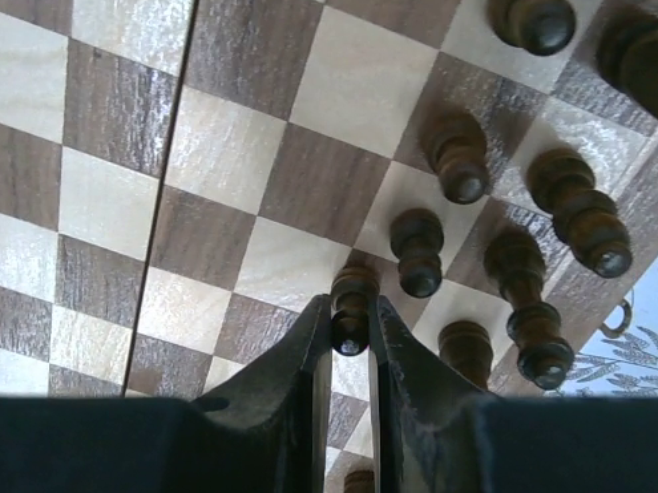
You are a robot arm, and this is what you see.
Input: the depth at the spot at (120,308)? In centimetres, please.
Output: Around 17.9 cm
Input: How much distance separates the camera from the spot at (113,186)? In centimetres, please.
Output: Around 15.4 cm
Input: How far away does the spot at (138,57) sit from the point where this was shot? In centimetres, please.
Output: Around 13.3 cm
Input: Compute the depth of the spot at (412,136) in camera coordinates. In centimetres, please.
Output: Around 13.7 cm
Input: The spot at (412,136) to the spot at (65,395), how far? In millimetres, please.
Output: Around 175 mm
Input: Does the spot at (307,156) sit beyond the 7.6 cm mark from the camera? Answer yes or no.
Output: Yes
